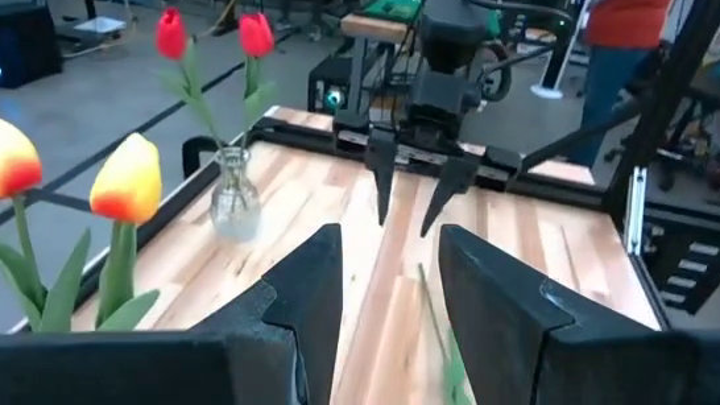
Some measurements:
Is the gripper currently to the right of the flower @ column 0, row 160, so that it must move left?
Yes
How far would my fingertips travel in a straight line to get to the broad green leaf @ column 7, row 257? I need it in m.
Roughly 0.229 meters
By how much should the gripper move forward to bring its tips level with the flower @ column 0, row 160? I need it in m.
Roughly 0.106 meters
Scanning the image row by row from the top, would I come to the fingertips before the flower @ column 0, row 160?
No
